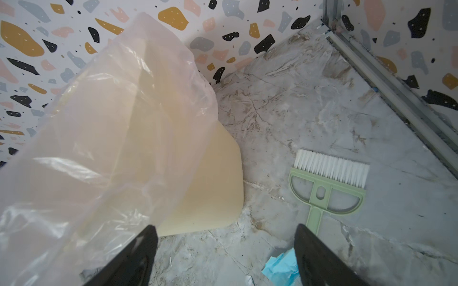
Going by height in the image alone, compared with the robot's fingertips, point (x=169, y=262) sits lower.
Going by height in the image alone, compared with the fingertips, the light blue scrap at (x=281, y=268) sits lower.
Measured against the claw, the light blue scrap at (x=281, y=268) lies right.
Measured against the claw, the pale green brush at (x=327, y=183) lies right.
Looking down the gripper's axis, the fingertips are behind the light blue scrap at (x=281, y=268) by 7.7cm.
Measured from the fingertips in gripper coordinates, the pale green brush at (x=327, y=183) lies 17.2cm to the right, 9.0cm down and 14.6cm forward.
